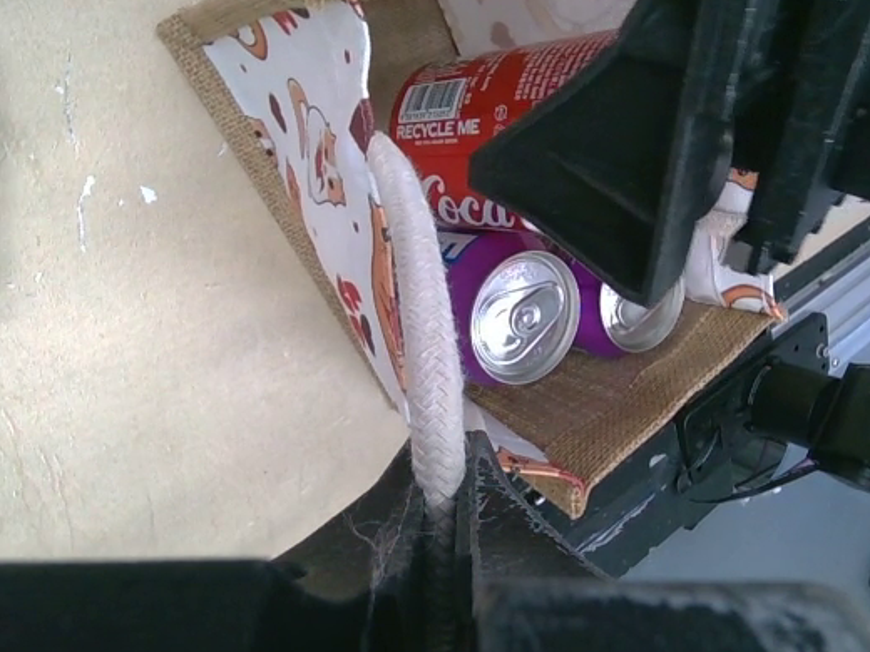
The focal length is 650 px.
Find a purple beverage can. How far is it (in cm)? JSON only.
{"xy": [514, 291], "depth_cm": 25.2}
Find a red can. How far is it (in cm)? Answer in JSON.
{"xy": [454, 104], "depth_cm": 25.6}
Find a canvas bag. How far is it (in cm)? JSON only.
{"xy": [566, 428], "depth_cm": 27.3}
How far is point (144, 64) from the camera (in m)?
0.26
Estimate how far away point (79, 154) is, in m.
0.26
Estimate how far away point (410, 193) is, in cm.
11.5
